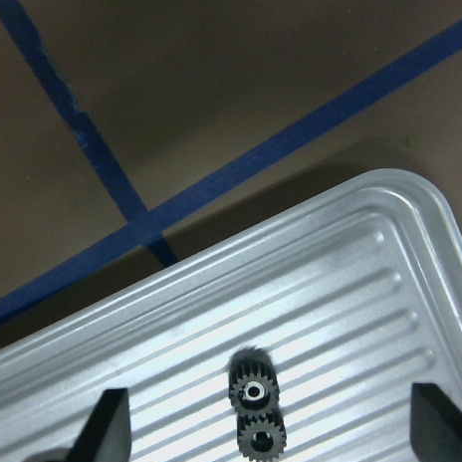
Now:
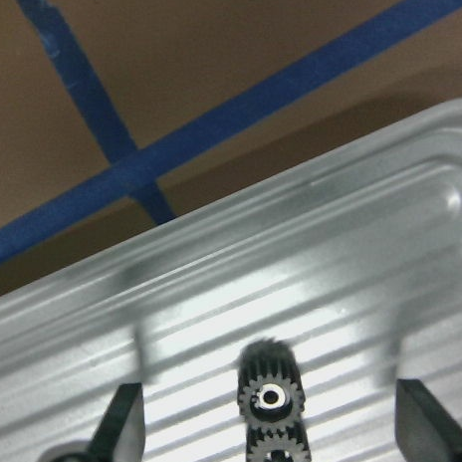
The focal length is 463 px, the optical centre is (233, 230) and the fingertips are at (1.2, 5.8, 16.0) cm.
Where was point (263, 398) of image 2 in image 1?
[248, 393]
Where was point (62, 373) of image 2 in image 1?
[93, 382]
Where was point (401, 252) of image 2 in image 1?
[345, 277]
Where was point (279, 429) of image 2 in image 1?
[261, 415]
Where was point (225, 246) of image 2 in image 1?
[214, 279]
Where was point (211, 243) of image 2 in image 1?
[204, 278]
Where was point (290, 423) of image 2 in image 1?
[269, 410]
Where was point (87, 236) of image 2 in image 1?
[110, 276]
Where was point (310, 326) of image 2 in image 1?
[281, 336]
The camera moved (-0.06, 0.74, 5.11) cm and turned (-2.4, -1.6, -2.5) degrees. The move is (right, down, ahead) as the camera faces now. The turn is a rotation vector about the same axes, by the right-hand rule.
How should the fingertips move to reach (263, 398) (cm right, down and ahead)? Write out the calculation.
Same point in image 1: (248, 393)
Lens distortion: small
With the camera's turn undone = (248, 393) rotated by (2.4, 1.6, 2.5) degrees = (254, 372)
Disparity in y = 372 − 398 = -26 px
Pixels from centre = 372 − 230 = 142 px
Depth = (focal length × move down − pixels from centre × move ahead) / disparity = (463 × 0.74 − 142 × 5.11) / (-26) = (342.62 − 725.62) / (-26) = -383 / (-26) = 14.7 cm
Right of the camera = (x − centre x) × depth / focal length = (263 − 233) × 14.7 / 463 = 1.0 cm
Down from the camera = (y − centre y) × depth / focal length = (398 − 230) × 14.7 / 463 = 5.3 cm
From the fingertips = (right, down, depth) − fingertips = (1.0, 5.3, 14.7) − (1.2, 5.8, 16.0) = (-0.2, -0.5, -1.3) cm
Between the fingers? yes
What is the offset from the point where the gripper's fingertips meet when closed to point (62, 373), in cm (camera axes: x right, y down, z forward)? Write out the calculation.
Same point in image 1: (93, 382)
Lens distortion: small
With the camera's turn undone = (93, 382) rotated by (2.4, 1.6, 2.5) degrees = (103, 354)
Disparity in x = 103 − 62 = 41 px
Pixels from centre = 103 − 233 = -130 px
Depth = (focal length × move right − pixels from centre × move ahead) / disparity = (463 × (-0.06) − (-130) × 5.11) / 41 = (-27.78 − (-664.3)) / 41 = 636.52 / 41 = 15.5 cm
Right of the camera = (x − centre x) × depth / focal length = (62 − 233) × 15.5 / 463 = -5.7 cm
Down from the camera = (y − centre y) × depth / focal length = (373 − 230) × 15.5 / 463 = 4.8 cm
From the fingertips = (right, down, depth) − fingertips = (-5.7, 4.8, 15.5) − (1.2, 5.8, 16.0) = (-6.9, -1.0, -0.5) cm
Between the fingers? no
